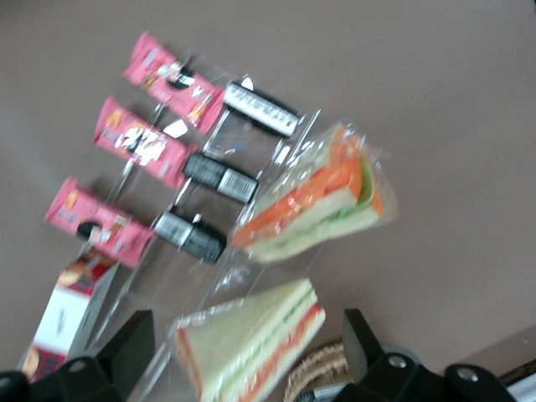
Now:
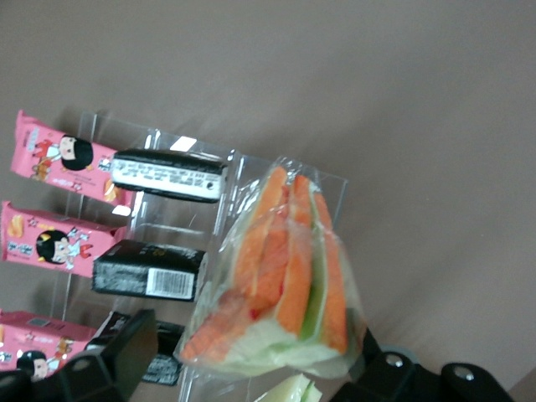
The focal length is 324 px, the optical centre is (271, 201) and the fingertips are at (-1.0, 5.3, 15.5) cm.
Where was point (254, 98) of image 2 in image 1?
[317, 80]
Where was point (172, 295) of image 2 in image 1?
[235, 195]
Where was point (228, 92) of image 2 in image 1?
[298, 69]
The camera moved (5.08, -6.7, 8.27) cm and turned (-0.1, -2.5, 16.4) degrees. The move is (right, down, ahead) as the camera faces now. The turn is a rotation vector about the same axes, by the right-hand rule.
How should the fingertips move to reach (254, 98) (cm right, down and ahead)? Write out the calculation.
Same point in image 1: (317, 80)
Lens distortion: small
Corrected for the turn = (317, 80) rotated by (0.1, 2.5, -16.4) degrees = (295, 69)
Shift in x = 295 - 254 = 41 px
Pixels from centre = 295 - 271 = 24 px
Depth = (focal length * move right - pixels from centre * move ahead) / shift = (324 * 5.08 - 24 * 8.27) / 41 = (1645.92 - 198.48) / 41 = 1447.44 / 41 = 35.3 cm
Right of the camera = (x - centre x) * depth / focal length = (254 - 271) * 35.3 / 324 = -1.9 cm
Down from the camera = (y - centre y) * depth / focal length = (98 - 201) * 35.3 / 324 = -11.2 cm
From the fingertips = (right, down, depth) - fingertips = (-1.9, -11.2, 35.3) - (-1.0, 5.3, 15.5) = (-0.9, -16.5, 19.8) cm
If I closed now, would that point be between the fingertips? no
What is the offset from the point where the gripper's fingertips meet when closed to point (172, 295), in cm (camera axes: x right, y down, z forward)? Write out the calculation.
Same point in image 1: (235, 195)
Lens distortion: small
Corrected for the turn = (235, 195) rotated by (0.1, 2.5, -16.4) degrees = (249, 203)
Shift in y = 203 - 295 = -92 px
Pixels from centre = 203 - 201 = 2 px
Depth = (focal length * move down - pixels from centre * move ahead) / shift = (324 * (-6.7) - 2 * 8.27) / (-92) = (-2170.8 - 16.54) / (-92) = -2187.34 / (-92) = 23.8 cm
Right of the camera = (x - centre x) * depth / focal length = (172 - 271) * 23.8 / 324 = -7.3 cm
Down from the camera = (y - centre y) * depth / focal length = (295 - 201) * 23.8 / 324 = 6.9 cm
From the fingertips = (right, down, depth) - fingertips = (-7.3, 6.9, 23.8) - (-1.0, 5.3, 15.5) = (-6.3, 1.6, 8.3) cm
If I closed now, would that point be between the fingertips? no
